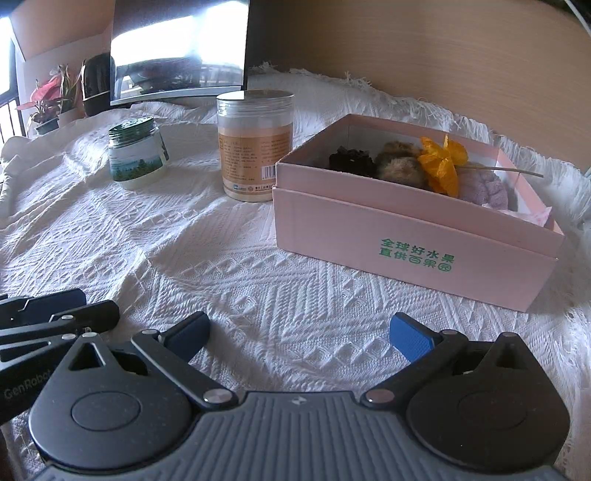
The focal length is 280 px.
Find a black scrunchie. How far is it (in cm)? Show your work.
Pixel: (351, 161)
Edge pixels: (329, 156), (375, 165)
Apparent size = √((375 − 329)² + (165 − 156)²) = 47 px
Real size ≈ 3.9 cm
Distance = focal length × real size / apparent size = 280 × 3.9 / 47 = 23.2 cm
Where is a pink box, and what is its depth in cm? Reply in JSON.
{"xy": [406, 237], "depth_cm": 16.1}
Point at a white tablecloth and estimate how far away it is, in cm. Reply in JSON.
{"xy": [259, 266], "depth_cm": 19.7}
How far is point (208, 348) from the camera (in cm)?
14.2
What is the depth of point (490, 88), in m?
0.25
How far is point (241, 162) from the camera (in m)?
0.24
